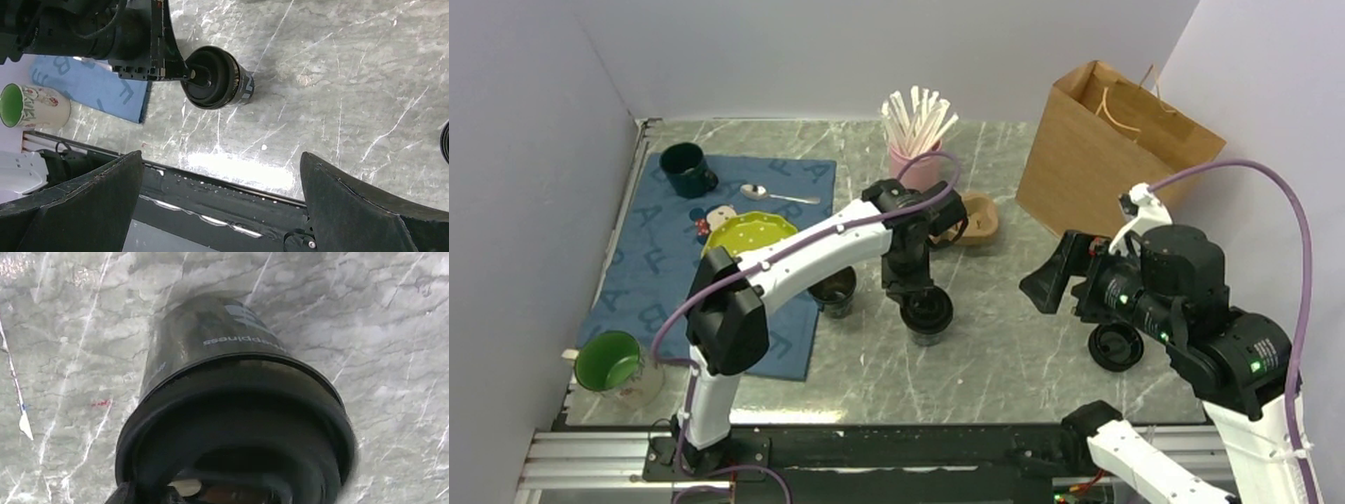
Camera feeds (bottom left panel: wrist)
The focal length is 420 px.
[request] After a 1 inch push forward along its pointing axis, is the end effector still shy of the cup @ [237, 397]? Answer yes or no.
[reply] No.
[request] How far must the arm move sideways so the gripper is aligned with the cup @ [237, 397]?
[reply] Right: 1.1 inches.
